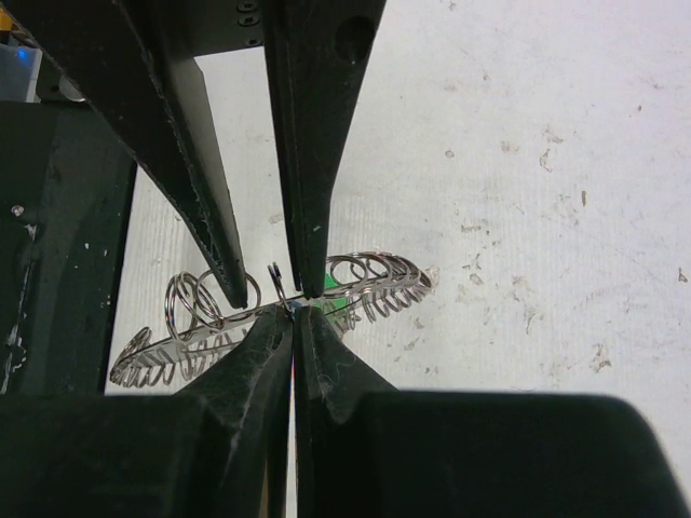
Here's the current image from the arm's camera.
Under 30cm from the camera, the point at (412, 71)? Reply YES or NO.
NO
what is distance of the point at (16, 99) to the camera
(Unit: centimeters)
Roughly 33.9cm from the viewpoint.
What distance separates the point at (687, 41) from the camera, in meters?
About 0.428m from the camera.
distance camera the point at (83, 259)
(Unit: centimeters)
Its depth is about 32.1cm.
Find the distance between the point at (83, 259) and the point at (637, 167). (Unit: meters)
That's roughly 0.434m.
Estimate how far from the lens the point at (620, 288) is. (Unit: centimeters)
37.1cm from the camera.
